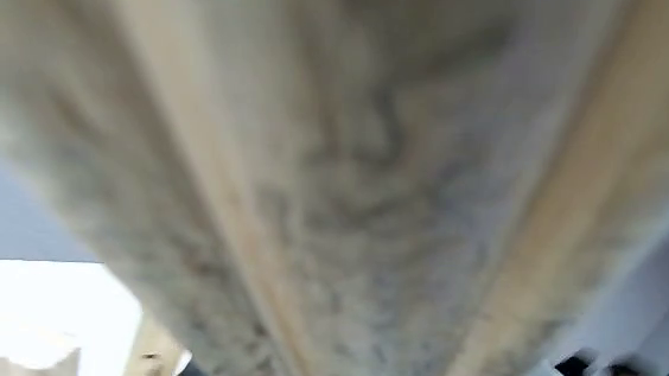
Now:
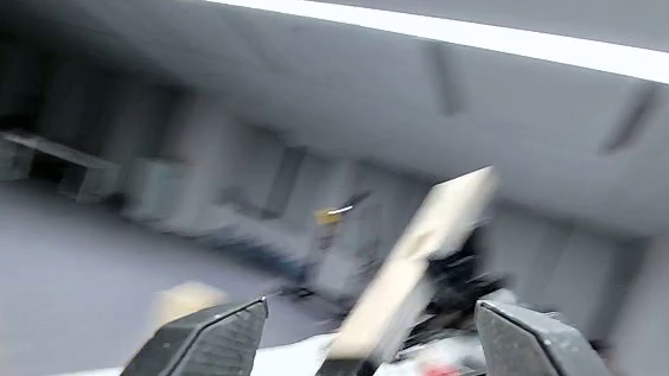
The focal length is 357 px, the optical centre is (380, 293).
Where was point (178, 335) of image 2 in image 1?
on the gripper
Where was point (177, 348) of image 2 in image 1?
on the gripper
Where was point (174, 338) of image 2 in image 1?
on the gripper
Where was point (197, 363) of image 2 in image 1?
on the gripper
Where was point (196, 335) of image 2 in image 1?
on the gripper
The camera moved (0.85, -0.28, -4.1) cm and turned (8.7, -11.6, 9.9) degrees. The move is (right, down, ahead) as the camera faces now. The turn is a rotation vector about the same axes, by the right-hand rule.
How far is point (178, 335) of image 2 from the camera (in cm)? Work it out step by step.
In image 1: it moves with the camera, so can't triangulate
Depth ≈ 6.8 cm
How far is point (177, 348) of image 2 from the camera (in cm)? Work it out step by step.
In image 1: it moves with the camera, so can't triangulate
Depth ≈ 6.5 cm
